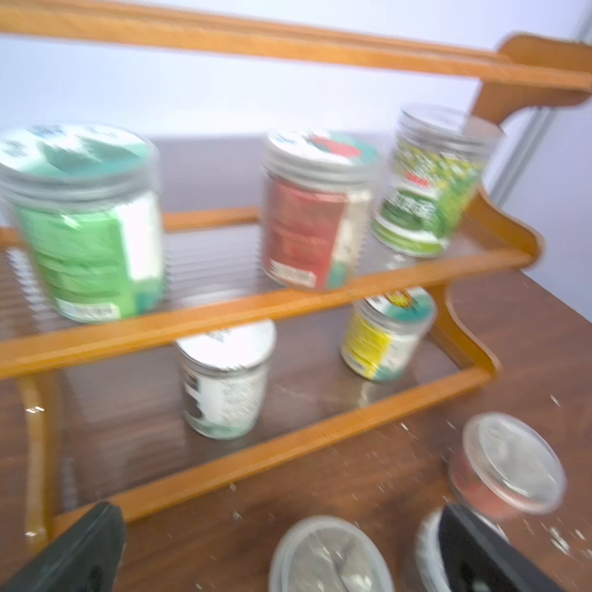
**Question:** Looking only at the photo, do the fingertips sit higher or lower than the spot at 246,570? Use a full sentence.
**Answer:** In the photo, the fingertips appear higher than the spot at 246,570.

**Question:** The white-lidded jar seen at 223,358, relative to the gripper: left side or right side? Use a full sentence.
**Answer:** The lateral correction needed for the white-lidded jar seen at 223,358 is to the left.

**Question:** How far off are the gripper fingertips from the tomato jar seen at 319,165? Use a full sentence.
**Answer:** The tomato jar seen at 319,165 lies roughly 17cm from the fingertips.

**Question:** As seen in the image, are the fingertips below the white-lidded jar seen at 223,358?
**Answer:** Yes.

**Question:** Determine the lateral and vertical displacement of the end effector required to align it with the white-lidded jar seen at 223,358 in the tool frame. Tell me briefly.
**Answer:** Go 4cm left and 5cm down.

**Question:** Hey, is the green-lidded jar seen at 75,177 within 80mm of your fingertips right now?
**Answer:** No

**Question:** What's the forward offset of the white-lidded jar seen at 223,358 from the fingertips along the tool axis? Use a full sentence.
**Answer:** Along the gripper's pointing direction, the white-lidded jar seen at 223,358 lies ahead of the fingertips by 15cm.

